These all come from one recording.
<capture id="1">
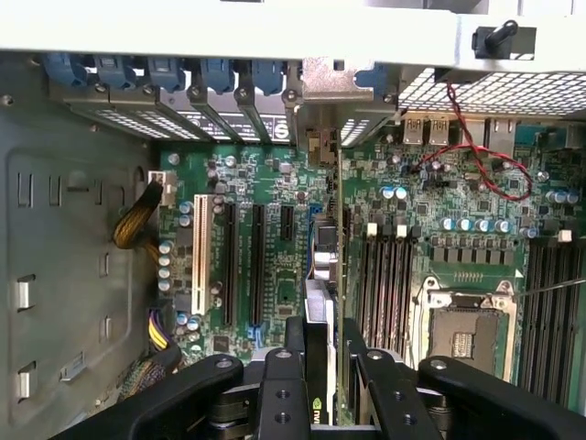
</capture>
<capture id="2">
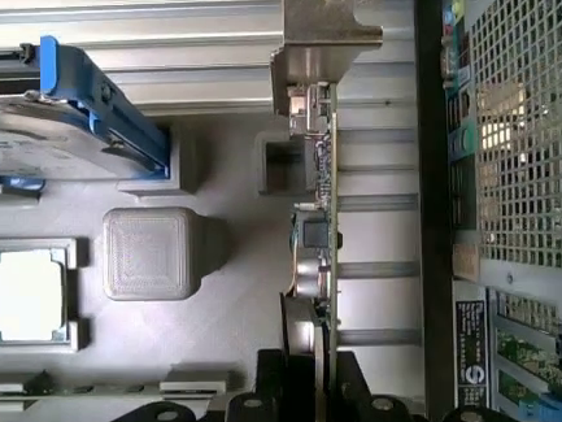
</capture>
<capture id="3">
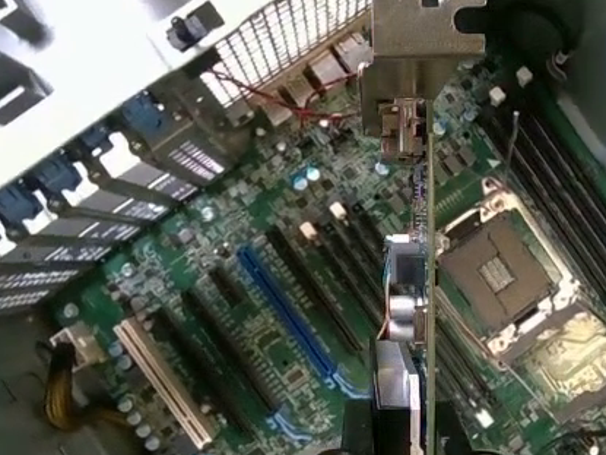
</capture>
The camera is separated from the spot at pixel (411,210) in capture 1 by 10 inches.
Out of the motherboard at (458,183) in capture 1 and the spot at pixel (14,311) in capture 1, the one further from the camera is the motherboard at (458,183) in capture 1.
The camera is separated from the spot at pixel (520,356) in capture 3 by 13 inches.
